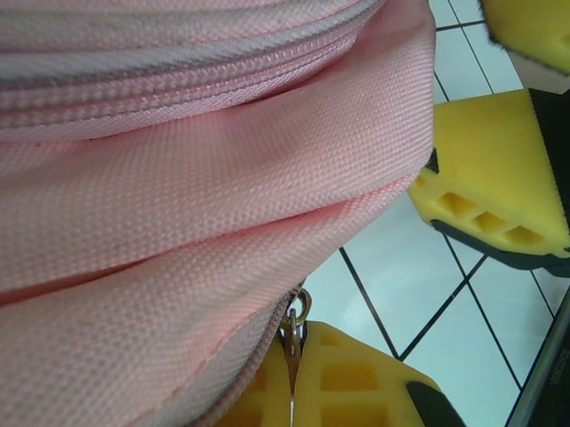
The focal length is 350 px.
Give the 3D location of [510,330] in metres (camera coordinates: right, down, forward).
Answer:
(0.187, 0.094, 0.286)

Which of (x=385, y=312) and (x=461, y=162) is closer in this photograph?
(x=461, y=162)

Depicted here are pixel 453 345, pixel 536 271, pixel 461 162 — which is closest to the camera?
pixel 461 162

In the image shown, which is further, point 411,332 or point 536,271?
point 536,271

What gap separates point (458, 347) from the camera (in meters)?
0.244

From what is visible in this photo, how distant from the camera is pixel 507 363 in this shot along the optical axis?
0.272m

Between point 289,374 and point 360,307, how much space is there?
148 millimetres

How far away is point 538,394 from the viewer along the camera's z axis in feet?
0.911

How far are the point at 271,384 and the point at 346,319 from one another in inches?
5.61

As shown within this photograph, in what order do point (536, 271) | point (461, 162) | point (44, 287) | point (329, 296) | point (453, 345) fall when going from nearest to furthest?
point (44, 287) < point (461, 162) < point (329, 296) < point (453, 345) < point (536, 271)

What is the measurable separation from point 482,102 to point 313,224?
0.303 ft

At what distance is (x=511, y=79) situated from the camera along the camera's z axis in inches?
16.55

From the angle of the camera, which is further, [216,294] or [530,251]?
[530,251]

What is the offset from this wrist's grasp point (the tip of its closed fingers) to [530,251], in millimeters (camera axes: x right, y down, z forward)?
(75, -23, 14)

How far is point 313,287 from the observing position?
191 millimetres

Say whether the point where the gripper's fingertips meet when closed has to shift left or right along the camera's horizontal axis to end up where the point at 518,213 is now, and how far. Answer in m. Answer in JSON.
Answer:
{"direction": "right", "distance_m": 0.066}

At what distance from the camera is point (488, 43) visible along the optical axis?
40.9 cm

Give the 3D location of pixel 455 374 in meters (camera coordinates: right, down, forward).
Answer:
(0.116, 0.107, 0.236)

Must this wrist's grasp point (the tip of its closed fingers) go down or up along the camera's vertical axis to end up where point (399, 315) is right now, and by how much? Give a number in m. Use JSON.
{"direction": "down", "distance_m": 0.029}

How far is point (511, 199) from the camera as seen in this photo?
10.1 cm

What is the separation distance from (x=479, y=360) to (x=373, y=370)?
0.772 ft

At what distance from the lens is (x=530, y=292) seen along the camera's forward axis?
31.9cm

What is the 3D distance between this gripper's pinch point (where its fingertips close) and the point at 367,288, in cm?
12.9

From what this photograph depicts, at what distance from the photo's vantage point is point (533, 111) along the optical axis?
11.8 centimetres

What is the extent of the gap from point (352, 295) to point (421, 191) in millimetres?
109

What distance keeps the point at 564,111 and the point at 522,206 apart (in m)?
0.048

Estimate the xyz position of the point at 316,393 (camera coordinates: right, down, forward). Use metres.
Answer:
(0.006, 0.031, 0.060)
